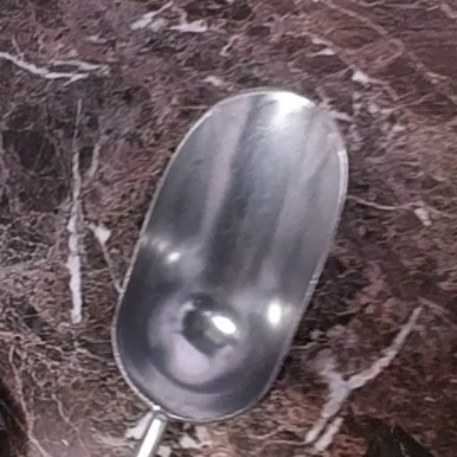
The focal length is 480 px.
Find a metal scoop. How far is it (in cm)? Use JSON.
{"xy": [239, 227], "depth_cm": 15.6}
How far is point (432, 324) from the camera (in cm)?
17.3
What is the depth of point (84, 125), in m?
0.237
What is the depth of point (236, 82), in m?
0.230
